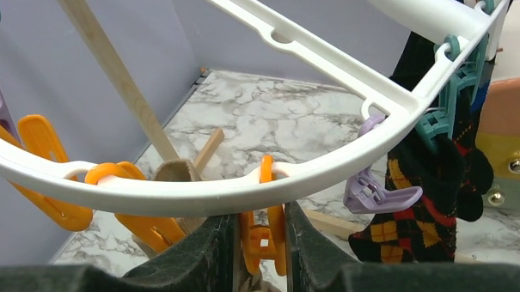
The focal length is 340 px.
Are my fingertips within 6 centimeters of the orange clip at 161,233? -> Yep
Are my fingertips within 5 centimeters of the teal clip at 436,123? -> Nope
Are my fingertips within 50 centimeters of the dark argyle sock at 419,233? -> Yep
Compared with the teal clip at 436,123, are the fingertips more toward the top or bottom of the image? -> Bottom
